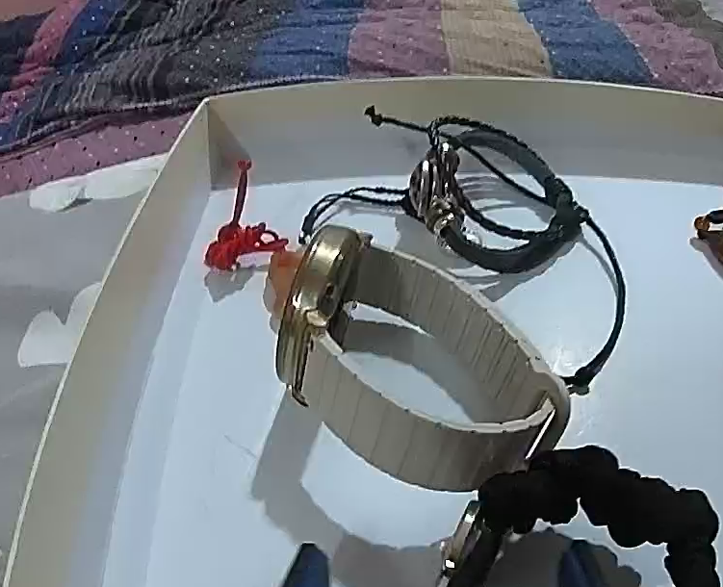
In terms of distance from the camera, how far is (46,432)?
0.123m

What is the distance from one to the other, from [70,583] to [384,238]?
14.9 cm

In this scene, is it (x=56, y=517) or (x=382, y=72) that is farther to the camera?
(x=382, y=72)

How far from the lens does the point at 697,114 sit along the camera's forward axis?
0.738ft

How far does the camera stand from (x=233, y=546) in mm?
134

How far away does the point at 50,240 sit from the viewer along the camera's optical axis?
9.42 inches

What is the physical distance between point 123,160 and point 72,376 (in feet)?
2.887

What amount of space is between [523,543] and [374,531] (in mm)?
35

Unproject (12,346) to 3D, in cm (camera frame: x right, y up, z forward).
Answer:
(-13.0, -1.3, 19.4)

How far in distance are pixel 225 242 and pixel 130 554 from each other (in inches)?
4.24

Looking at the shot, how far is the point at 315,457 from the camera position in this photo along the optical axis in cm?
15.0

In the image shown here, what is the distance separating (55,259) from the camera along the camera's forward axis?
227 millimetres

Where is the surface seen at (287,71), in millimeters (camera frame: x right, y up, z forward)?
(-128, 368, 932)

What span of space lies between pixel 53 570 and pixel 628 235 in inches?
8.24

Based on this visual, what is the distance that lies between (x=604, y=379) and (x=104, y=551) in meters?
0.145

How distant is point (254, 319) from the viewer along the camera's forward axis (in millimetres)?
188

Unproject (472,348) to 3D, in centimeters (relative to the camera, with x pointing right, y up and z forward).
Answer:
(2.9, -1.4, 15.5)

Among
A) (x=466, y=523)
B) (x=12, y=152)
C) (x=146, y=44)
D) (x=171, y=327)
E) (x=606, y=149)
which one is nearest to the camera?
(x=466, y=523)

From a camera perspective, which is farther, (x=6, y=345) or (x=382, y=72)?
(x=382, y=72)

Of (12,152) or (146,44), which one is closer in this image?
(12,152)

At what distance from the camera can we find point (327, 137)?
24.2 cm

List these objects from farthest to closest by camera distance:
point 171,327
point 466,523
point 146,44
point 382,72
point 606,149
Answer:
point 146,44
point 382,72
point 606,149
point 171,327
point 466,523

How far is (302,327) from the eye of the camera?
0.445 ft
